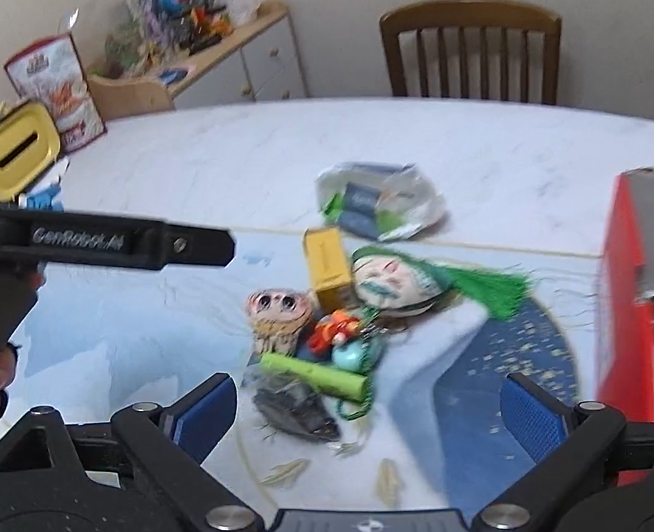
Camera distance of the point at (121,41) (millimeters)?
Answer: 968 millimeters
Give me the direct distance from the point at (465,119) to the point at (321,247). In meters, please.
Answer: 0.311 meters
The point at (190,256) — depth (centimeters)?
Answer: 21.3 centimeters
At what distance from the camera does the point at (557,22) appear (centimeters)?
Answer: 87.9 centimeters
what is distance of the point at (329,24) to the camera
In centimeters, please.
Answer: 122.4 centimeters
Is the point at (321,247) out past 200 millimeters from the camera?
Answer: yes
